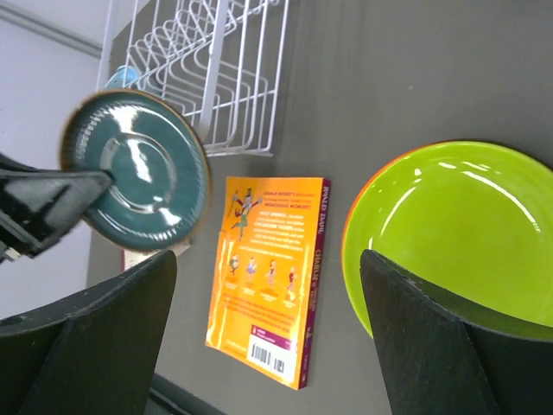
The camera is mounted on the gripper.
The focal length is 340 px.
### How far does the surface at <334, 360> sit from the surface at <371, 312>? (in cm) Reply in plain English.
Approximately 18.5 centimeters.

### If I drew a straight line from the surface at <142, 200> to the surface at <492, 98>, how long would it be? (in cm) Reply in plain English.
It comes to 28.6 centimeters.

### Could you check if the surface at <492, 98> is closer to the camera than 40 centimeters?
Yes.

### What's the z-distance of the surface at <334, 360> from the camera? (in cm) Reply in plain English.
Roughly 29.3 centimeters.

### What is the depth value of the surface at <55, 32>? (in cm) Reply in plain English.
I'd estimate 79.6 centimeters.

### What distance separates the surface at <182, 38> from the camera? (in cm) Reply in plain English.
Roughly 56.4 centimeters.

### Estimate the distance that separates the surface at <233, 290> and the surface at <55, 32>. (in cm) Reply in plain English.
Roughly 81.8 centimeters in a straight line.

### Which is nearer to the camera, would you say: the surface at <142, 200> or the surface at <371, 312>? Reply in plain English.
That's the surface at <371, 312>.

